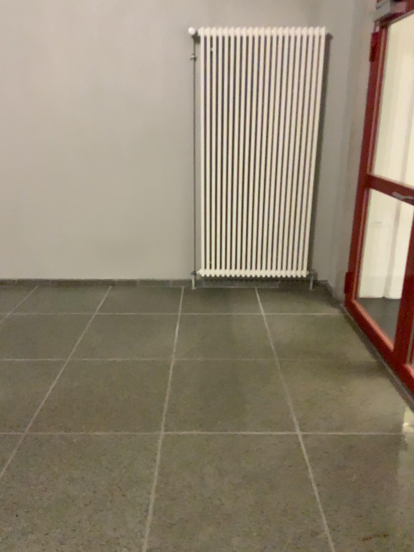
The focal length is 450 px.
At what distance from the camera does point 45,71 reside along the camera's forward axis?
3.67m

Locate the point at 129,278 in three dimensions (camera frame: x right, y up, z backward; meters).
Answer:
(-0.72, -0.08, -4.26)

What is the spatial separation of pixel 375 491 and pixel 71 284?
315 cm

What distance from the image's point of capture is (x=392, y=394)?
2527 millimetres

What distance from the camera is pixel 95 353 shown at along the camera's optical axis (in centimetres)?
300

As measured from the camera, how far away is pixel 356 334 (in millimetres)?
3258

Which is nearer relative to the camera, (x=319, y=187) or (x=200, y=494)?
(x=200, y=494)

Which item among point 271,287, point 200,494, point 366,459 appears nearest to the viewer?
point 200,494

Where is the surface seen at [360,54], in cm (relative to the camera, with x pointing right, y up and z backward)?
(111, 155, -325)

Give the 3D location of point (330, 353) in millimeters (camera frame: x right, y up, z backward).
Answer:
(817, -552, -2986)

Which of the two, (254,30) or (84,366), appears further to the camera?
(254,30)

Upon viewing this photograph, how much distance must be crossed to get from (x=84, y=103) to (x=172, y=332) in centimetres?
203

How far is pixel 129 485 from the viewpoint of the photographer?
1.91m

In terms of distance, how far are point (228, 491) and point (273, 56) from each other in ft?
10.1

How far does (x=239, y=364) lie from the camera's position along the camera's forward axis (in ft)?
9.43

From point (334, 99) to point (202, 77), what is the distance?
1.05 meters

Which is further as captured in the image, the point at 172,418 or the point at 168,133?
the point at 168,133

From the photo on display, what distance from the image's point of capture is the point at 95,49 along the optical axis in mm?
3613

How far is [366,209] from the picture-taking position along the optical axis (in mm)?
3725

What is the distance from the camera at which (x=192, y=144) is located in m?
3.85

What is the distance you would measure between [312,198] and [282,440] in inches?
89.4

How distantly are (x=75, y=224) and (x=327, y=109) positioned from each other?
236 cm

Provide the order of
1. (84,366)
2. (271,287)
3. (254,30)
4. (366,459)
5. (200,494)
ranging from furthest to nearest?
(271,287) > (254,30) > (84,366) > (366,459) > (200,494)
